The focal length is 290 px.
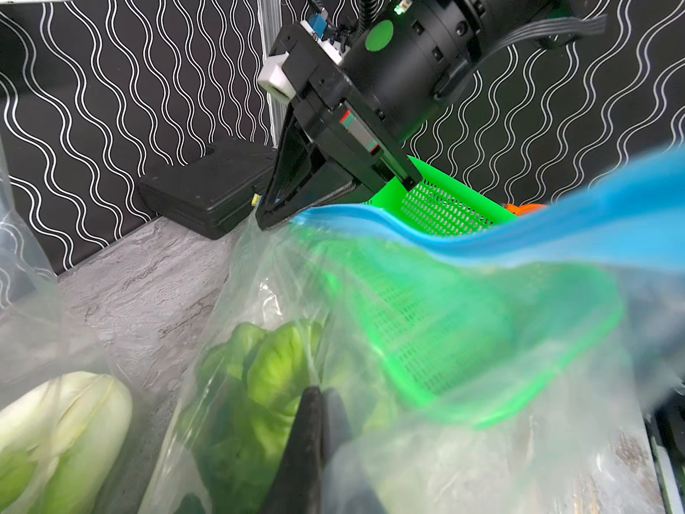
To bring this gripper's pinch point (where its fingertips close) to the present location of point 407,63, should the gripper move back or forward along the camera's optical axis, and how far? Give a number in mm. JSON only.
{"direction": "forward", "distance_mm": 51}

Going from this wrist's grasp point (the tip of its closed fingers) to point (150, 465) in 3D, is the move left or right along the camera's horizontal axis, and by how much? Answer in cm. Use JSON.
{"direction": "left", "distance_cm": 16.6}

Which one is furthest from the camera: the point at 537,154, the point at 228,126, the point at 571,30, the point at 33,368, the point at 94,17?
the point at 228,126

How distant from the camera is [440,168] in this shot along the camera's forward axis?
646mm

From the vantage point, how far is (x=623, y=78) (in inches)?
17.60

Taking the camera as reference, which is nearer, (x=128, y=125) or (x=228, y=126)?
(x=128, y=125)

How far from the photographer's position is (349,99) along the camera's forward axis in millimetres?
146

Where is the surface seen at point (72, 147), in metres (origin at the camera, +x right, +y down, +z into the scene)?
(-0.397, -0.150, 0.392)

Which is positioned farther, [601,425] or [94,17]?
[94,17]

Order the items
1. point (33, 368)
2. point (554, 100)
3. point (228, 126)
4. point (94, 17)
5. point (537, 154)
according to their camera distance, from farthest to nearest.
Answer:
point (228, 126) → point (537, 154) → point (554, 100) → point (94, 17) → point (33, 368)

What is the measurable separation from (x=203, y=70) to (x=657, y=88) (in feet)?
2.459

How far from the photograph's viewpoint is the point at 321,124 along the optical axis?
151 mm

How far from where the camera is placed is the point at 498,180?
0.608 metres

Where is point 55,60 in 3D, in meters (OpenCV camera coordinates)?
(-0.382, -0.245, 0.348)

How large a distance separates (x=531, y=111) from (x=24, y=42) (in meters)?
0.752

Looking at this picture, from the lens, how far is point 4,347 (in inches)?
12.60

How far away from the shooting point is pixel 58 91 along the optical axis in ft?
1.178

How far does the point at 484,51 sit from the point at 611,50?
46.6cm

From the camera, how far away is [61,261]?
0.422m

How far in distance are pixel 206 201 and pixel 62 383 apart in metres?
0.279

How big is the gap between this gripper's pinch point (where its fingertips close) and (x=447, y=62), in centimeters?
16.2

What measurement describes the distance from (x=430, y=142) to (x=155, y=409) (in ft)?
2.072

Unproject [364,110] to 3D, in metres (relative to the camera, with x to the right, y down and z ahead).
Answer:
(0.011, -0.072, 0.149)

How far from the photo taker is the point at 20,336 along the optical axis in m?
0.330

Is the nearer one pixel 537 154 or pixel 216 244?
pixel 216 244

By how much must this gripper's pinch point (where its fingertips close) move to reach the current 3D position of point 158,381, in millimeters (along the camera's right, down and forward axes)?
(-195, 79, 209)

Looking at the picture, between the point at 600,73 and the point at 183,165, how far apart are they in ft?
2.401
